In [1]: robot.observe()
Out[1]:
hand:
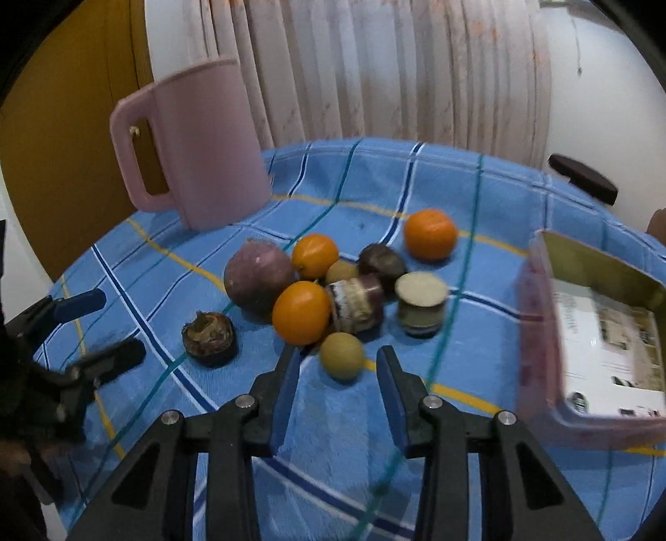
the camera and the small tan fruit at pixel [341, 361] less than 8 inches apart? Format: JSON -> {"value": true}
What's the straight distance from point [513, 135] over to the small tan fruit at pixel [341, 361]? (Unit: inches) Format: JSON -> {"value_in": 79.6}
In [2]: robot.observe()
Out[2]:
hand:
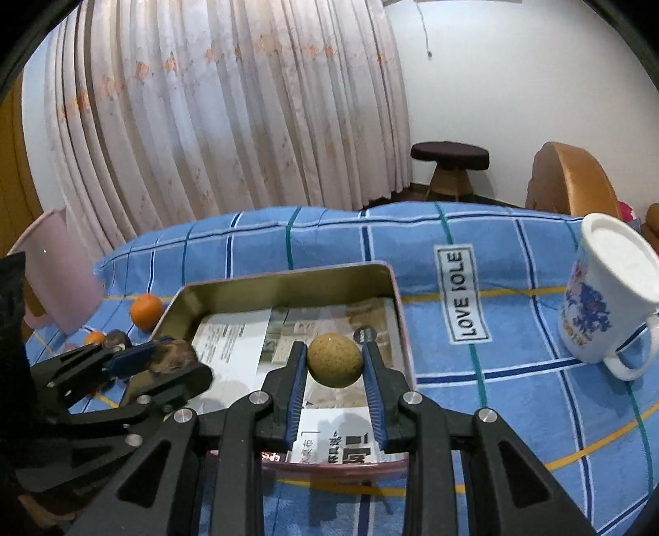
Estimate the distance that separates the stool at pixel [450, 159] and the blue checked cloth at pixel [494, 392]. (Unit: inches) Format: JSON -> {"value_in": 69.5}
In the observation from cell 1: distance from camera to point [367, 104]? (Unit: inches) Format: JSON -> {"value_in": 35.0}
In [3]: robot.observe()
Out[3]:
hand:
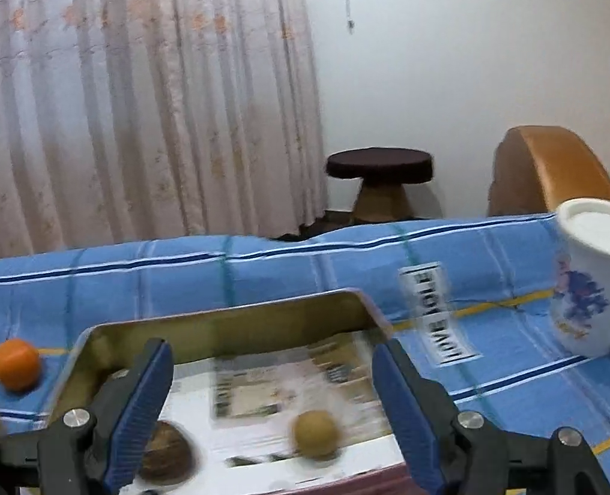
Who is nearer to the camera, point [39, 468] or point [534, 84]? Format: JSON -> {"value": "point [39, 468]"}
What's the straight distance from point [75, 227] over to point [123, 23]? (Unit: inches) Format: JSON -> {"value_in": 30.0}
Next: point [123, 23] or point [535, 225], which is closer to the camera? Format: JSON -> {"value": "point [535, 225]"}
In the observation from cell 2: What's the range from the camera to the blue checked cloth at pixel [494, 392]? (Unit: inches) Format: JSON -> {"value_in": 5.5}
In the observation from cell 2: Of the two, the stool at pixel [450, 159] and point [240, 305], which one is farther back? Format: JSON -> {"value": "stool at pixel [450, 159]"}
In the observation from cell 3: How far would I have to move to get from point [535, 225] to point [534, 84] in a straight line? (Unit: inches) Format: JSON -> {"value_in": 85.3}
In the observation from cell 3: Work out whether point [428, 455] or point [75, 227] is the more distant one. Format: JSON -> {"value": "point [75, 227]"}
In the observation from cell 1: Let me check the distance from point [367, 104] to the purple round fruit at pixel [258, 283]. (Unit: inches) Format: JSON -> {"value_in": 42.7}
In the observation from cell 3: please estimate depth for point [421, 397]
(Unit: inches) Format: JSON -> {"value_in": 3.3}
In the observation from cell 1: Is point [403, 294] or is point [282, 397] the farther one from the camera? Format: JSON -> {"value": "point [403, 294]"}
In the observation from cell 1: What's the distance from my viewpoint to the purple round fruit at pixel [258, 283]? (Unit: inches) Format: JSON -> {"value_in": 6.2}
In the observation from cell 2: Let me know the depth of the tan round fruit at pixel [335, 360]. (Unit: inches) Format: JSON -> {"value_in": 4.2}
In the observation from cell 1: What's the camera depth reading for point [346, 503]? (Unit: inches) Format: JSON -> {"value_in": 3.5}
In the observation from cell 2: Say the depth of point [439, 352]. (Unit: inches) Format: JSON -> {"value_in": 7.0}
